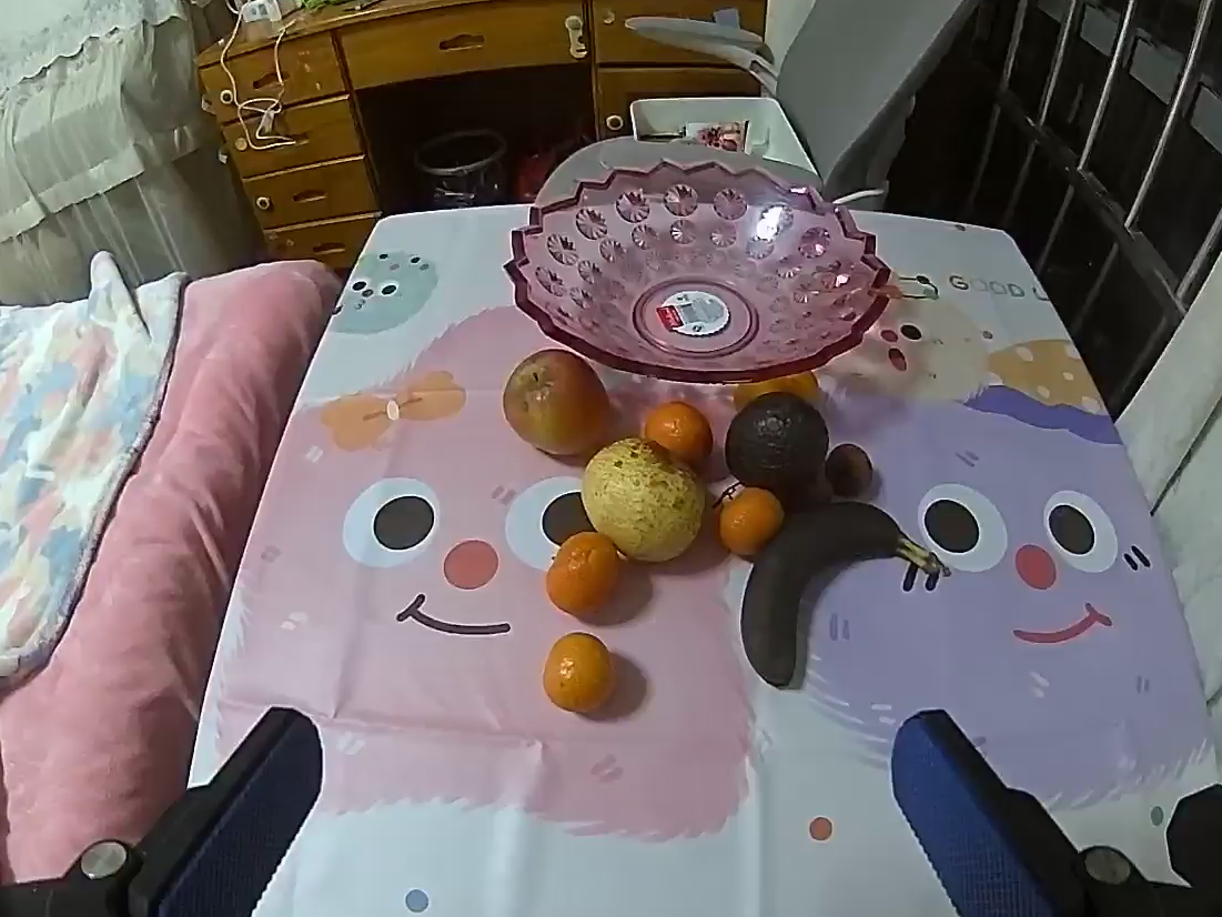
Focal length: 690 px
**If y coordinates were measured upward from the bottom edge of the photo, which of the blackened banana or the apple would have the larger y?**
the apple

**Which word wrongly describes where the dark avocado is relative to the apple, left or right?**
left

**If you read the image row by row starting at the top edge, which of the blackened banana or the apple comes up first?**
the apple

